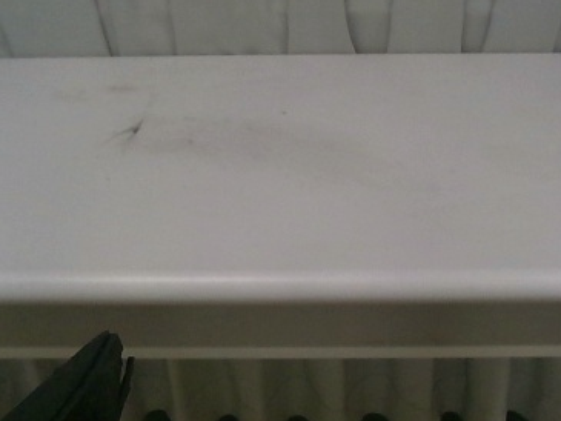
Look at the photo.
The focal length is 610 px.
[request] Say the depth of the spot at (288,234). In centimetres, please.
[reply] 44.3 centimetres
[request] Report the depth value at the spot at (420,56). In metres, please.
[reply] 0.739 metres
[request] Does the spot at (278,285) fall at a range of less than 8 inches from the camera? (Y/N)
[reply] N
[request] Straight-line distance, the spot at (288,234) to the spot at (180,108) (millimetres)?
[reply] 259 millimetres
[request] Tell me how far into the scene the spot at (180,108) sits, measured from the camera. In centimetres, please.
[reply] 64.2 centimetres
